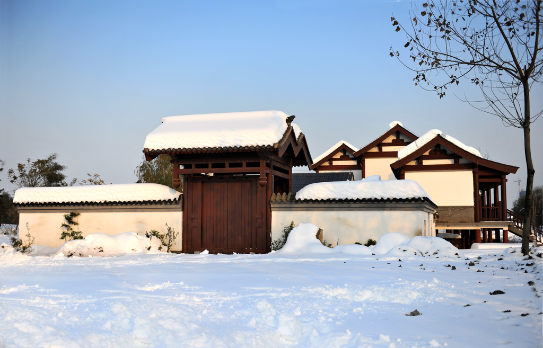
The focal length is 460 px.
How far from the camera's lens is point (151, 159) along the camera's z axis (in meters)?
15.6

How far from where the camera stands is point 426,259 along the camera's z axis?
10.7 metres

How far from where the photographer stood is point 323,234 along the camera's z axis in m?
14.6

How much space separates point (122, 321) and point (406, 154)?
64.8ft

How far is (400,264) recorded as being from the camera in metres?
9.81

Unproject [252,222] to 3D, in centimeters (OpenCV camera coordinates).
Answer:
(-62, 160, 1512)

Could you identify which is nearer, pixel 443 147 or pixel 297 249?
pixel 297 249

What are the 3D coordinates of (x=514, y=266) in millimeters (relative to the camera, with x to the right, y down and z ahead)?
(4677, 1775, 8789)

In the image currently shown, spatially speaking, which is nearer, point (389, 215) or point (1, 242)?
point (389, 215)

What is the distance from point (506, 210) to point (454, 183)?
311 cm

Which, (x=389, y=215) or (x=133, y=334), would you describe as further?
(x=389, y=215)

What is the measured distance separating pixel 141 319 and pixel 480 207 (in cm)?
2090

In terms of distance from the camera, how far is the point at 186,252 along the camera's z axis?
15.5 m

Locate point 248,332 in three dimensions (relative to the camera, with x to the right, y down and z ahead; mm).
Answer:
(-220, 1518, 4359)

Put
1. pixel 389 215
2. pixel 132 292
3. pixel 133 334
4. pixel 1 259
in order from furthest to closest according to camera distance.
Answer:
1. pixel 389 215
2. pixel 1 259
3. pixel 132 292
4. pixel 133 334

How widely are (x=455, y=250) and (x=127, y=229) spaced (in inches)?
422

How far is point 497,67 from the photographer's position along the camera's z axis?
981cm

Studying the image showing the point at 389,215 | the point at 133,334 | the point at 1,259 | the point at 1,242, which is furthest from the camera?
the point at 1,242

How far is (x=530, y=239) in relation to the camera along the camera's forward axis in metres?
11.1

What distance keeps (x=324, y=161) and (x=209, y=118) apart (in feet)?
51.8

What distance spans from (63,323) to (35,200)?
45.8 ft

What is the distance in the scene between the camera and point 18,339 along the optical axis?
12.8 ft

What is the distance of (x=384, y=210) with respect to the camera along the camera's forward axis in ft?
46.8
